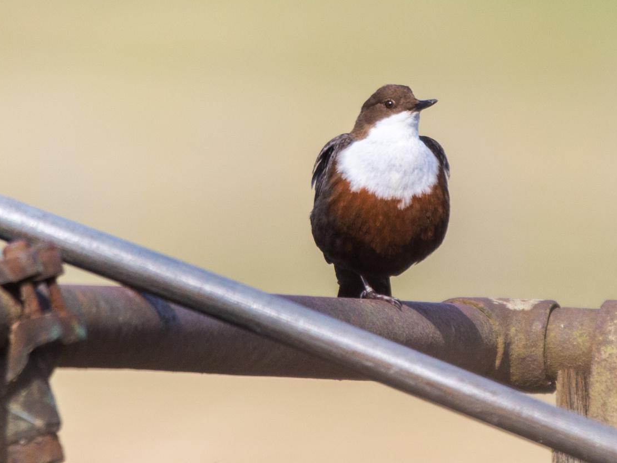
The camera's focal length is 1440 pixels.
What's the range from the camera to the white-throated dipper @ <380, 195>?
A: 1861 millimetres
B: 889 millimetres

B

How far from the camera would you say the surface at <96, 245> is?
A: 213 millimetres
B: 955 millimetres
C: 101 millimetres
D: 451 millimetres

D

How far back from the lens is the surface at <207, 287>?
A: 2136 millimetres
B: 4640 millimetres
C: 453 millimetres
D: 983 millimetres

C

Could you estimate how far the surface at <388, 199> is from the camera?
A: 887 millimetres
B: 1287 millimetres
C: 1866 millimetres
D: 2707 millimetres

A

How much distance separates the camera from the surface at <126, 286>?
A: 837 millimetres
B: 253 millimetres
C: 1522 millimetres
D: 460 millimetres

D

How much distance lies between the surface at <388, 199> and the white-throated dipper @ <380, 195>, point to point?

6 millimetres.

